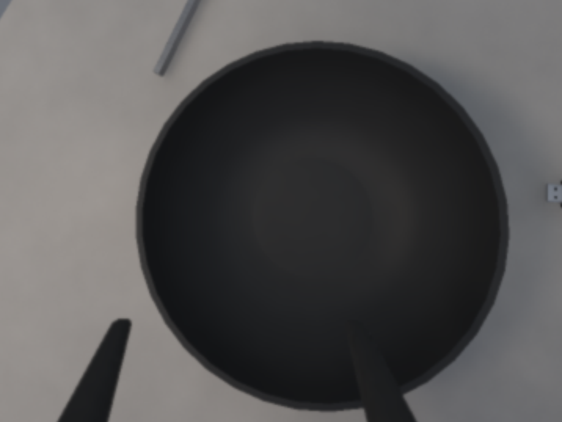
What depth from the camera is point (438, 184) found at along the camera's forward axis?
20.2 centimetres

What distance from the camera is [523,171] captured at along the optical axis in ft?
0.710

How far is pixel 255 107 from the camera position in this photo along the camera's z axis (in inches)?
8.24

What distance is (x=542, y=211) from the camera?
8.50 inches

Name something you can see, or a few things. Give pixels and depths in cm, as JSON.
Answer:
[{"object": "bowl", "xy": [321, 223], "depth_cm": 22.2}]

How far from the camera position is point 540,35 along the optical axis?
214mm

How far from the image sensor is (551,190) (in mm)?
211

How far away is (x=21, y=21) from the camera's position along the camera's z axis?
0.242 metres

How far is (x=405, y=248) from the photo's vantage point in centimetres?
21.4
